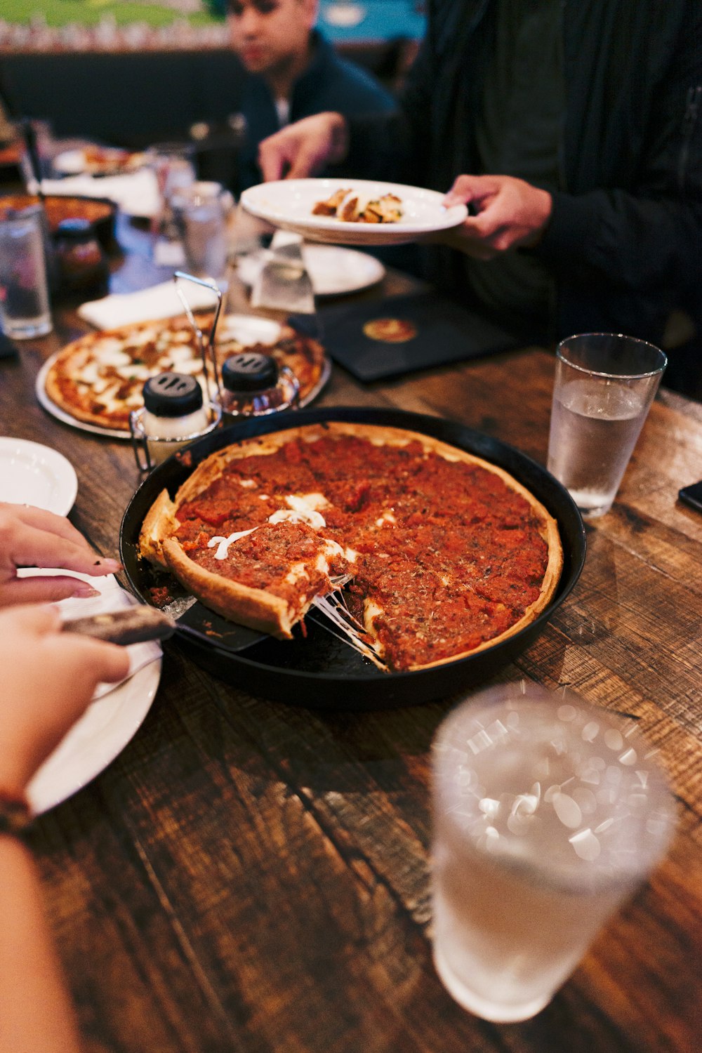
The blurry foreground glass near 537,842 appears at a camera distance of 372 mm.
The actual distance between the black pizza pan near 322,650 and the blurry foreground glass near 537,842 is close to 207 mm.
The actual distance between the deep dish pizza near 360,538 and the spot at 260,839 is close to 242 mm.
Looking through the camera, the black pizza pan is about 539 mm away.
Comparing the deep dish pizza near 360,538 and the spot at 312,657, the smaller distance from the camera belongs to the spot at 312,657.
The spot at 663,632 and the spot at 260,839 differ in depth, and the closer of them is the spot at 260,839.
The spot at 130,837 sits 443 mm from the camera.
